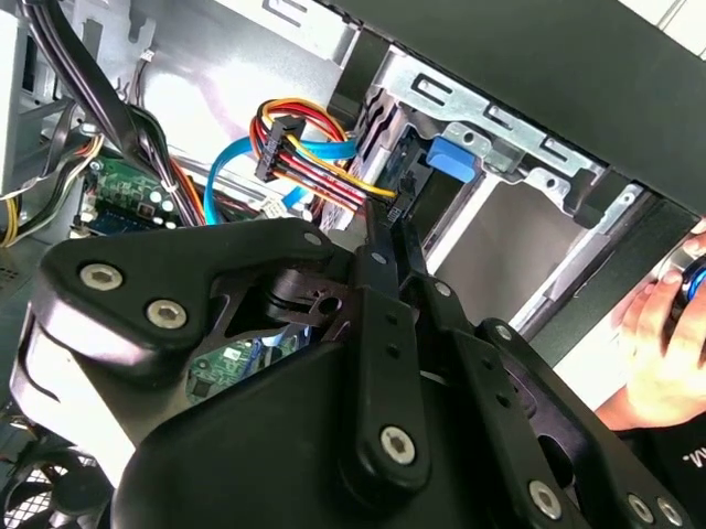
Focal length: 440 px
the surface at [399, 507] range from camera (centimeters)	6.2
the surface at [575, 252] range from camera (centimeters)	16.2
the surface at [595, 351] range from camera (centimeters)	41.6
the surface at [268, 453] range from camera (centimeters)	6.3
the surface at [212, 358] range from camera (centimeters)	38.7
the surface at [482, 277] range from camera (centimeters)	25.2
